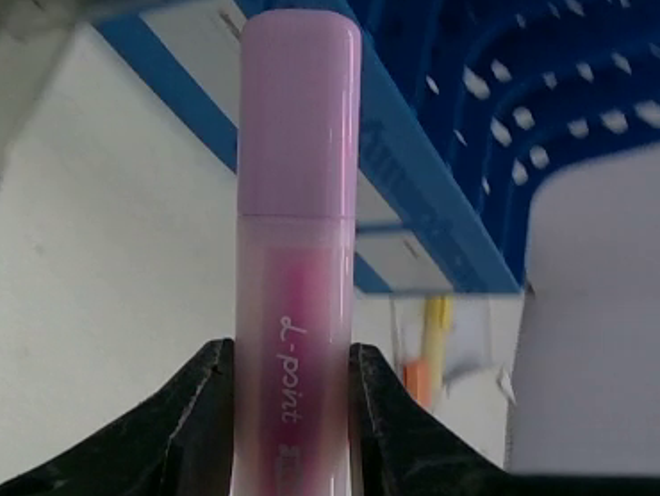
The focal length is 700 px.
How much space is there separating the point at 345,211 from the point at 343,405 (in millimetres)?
39

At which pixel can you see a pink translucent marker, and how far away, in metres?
[297,181], 0.135 metres

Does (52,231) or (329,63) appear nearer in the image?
(329,63)

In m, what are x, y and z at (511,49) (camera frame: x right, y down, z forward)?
(0.114, -0.125, 0.447)

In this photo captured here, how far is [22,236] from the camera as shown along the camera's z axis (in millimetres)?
297

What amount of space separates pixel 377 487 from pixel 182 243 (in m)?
0.323

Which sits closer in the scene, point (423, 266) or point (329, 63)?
point (329, 63)

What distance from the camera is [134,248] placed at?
0.352 metres

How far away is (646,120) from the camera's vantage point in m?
0.486

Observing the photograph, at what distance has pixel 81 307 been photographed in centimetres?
32.3

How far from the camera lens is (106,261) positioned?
1.105 ft

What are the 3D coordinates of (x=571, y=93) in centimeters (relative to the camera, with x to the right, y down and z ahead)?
(16.2, -10.3, 47.5)

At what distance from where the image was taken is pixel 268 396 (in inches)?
5.43

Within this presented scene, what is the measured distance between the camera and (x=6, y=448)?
0.286 m

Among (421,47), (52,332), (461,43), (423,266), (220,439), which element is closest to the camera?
(220,439)

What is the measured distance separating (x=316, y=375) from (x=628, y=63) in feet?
1.302

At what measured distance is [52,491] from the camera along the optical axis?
0.228 ft

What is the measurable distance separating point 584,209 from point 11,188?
28.47 inches
